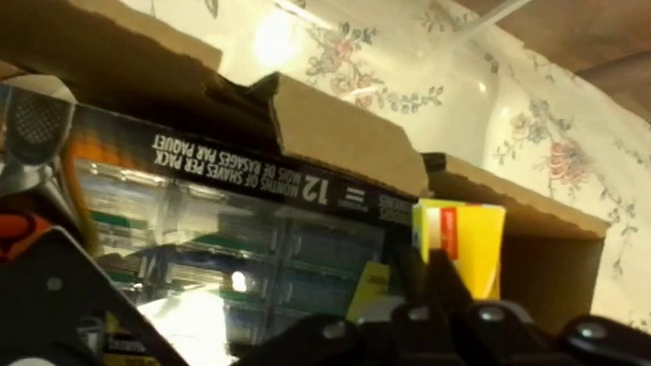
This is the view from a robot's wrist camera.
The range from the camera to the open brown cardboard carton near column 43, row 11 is 16.9 cm.
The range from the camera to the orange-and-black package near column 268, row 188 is 23.2 cm.
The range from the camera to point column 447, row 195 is 23.6 cm.
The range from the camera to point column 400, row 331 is 11.7 cm.
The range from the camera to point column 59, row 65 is 21.6 cm.
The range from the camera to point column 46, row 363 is 16.8 cm.
